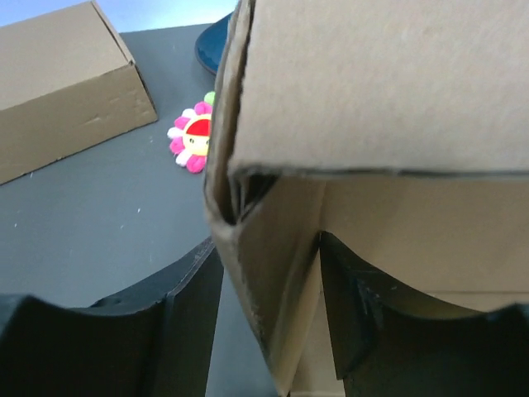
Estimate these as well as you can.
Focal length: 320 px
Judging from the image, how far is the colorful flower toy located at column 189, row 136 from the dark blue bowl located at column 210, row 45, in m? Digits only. 0.144
